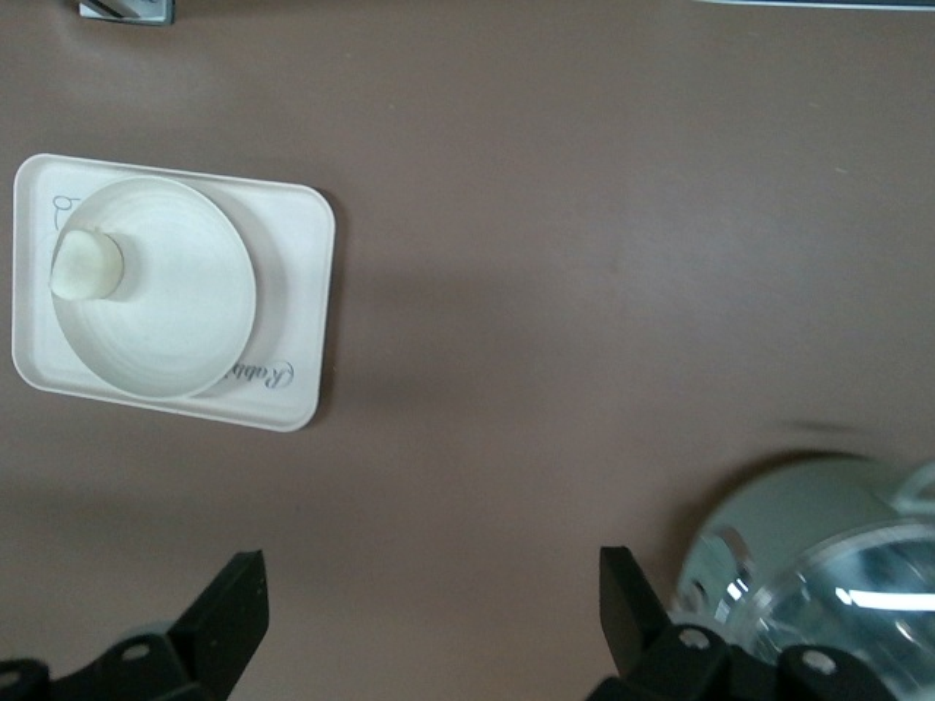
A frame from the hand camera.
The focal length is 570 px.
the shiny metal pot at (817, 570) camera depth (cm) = 36
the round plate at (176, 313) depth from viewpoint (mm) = 520
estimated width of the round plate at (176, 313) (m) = 0.20
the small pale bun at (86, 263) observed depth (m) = 0.49
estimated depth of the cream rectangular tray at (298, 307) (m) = 0.51
